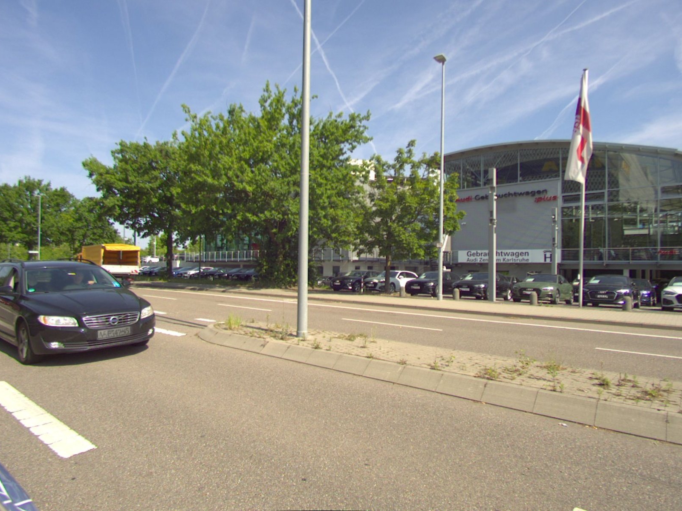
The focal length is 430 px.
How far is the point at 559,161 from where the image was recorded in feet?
110

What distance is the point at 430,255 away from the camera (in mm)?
21346

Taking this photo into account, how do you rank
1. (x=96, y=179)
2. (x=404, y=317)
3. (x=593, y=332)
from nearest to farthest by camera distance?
(x=593, y=332)
(x=404, y=317)
(x=96, y=179)

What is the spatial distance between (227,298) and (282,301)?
9.31 ft

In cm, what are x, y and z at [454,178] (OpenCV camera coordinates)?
(542, -357, 2051)

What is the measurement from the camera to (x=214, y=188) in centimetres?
2357

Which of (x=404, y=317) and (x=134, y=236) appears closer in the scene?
(x=404, y=317)

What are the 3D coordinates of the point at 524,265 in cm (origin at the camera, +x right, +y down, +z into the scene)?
(1479, 80, 3498)

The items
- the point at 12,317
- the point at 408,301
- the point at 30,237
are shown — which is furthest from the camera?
the point at 30,237

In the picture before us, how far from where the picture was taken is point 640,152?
99.7 feet

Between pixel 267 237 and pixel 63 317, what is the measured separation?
2265 cm

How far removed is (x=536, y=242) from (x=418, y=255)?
1819 centimetres

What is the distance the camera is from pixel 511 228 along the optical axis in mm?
35693

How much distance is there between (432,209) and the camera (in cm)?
2072

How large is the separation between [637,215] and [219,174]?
28.3 metres

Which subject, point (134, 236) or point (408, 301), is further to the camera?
point (134, 236)

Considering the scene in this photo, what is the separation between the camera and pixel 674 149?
28486mm

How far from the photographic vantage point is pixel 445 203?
19893 millimetres

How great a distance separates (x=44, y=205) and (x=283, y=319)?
63301 millimetres

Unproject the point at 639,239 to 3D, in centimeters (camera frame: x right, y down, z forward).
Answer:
(4080, -219, 5967)

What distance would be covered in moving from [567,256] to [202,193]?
27.9m

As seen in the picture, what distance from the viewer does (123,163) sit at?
30.9 meters

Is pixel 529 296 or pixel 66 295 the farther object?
pixel 529 296
